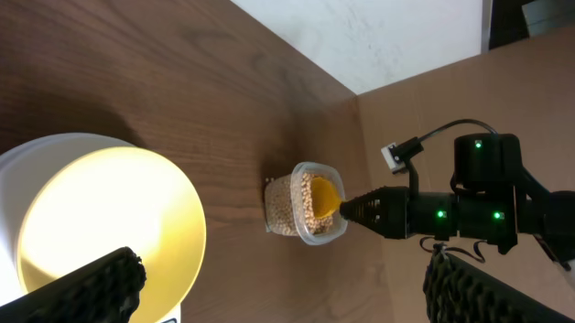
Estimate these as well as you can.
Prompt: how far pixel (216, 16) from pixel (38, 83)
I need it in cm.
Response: About 27.7 cm.

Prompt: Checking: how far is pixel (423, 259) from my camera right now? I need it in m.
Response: About 0.829 m.

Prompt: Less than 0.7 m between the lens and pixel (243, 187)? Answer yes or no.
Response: Yes.

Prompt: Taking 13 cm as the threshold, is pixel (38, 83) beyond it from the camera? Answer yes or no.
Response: Yes.

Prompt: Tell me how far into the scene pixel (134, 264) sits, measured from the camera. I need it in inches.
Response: About 3.7 in.

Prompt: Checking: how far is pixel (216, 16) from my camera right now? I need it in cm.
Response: About 44.4 cm.

